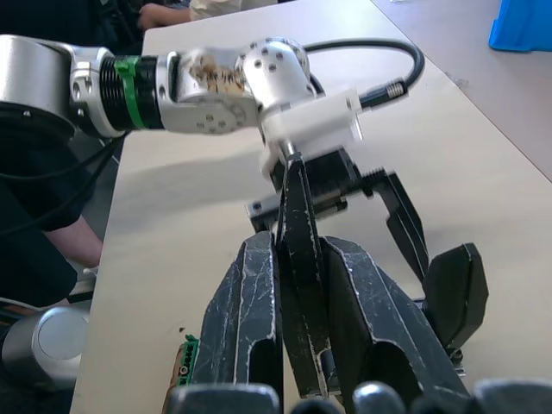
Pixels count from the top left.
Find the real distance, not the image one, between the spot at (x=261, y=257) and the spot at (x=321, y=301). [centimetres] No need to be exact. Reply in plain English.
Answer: A straight line from the spot at (x=261, y=257) to the spot at (x=321, y=301) would be 2 centimetres long.
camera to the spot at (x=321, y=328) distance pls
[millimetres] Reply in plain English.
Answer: From the viewpoint of this photo, the spot at (x=321, y=328) is 86 millimetres away.
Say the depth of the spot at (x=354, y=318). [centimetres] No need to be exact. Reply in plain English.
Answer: The spot at (x=354, y=318) sits 7 centimetres from the camera.
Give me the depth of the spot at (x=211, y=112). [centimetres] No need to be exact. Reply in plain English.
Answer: Measured from the camera, the spot at (x=211, y=112) is 27 centimetres away.
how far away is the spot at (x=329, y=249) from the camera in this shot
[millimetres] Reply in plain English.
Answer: The spot at (x=329, y=249) lies at roughly 85 millimetres from the camera.
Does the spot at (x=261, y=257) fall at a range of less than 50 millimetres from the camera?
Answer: no
